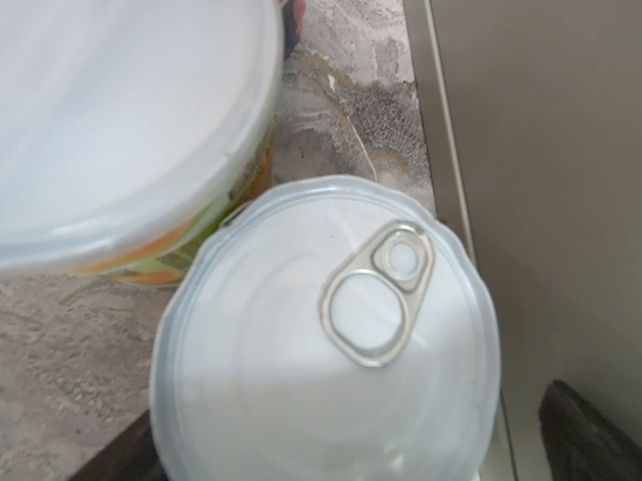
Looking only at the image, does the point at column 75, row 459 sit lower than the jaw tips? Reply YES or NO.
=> YES
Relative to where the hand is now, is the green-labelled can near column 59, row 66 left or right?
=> left
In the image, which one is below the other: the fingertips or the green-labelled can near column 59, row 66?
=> the fingertips
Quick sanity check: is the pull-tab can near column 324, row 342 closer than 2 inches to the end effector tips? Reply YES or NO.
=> YES
